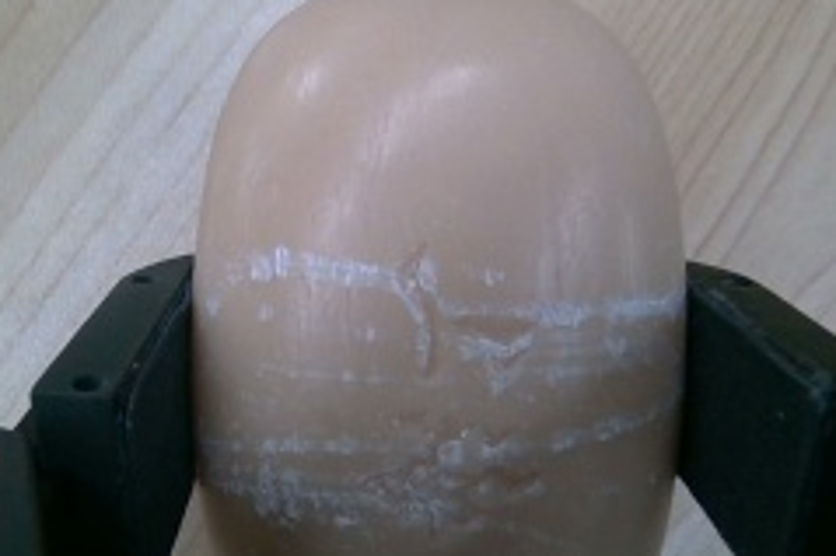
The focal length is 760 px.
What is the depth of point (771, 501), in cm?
7.1
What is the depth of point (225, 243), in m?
0.076
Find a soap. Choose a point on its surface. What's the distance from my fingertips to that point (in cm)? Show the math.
Where the fingertips would meet: pixel (418, 351), depth ≈ 11.4 cm
Soap: pixel (438, 260), depth ≈ 6.8 cm
Forward = object depth − fingertip depth = 6.8 − 11.4 = -4.6 cm
Right of the fingertips ≈ -0.2 cm
Down from the fingertips ≈ -1.1 cm
Total distance = √(forward² + right² + down²) = √((-4.6)² + (-0.2)² + (-1.1)²) = 4.7 cm
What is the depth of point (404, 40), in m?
0.076
